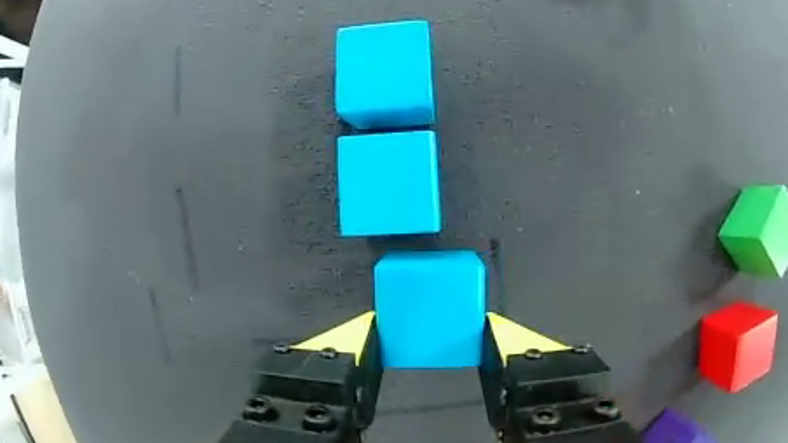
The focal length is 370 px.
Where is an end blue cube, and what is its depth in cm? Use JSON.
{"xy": [384, 58], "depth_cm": 10.9}
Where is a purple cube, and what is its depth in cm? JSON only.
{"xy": [675, 440], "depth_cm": 10.5}
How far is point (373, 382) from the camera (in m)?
0.087
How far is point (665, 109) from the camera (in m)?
0.135
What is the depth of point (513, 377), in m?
0.068
